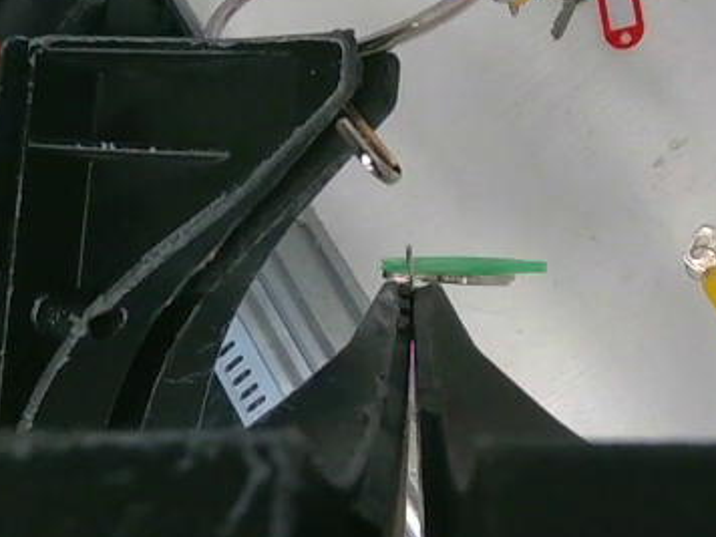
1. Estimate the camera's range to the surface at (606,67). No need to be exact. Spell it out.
forty-two centimetres
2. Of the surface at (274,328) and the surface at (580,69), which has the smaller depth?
the surface at (580,69)
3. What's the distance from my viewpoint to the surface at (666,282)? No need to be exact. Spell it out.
forty-one centimetres
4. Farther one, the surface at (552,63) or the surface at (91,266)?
the surface at (552,63)
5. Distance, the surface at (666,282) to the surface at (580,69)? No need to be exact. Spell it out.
thirteen centimetres
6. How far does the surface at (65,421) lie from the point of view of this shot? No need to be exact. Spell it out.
nineteen centimetres
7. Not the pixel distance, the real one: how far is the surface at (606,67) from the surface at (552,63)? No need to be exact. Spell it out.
three centimetres
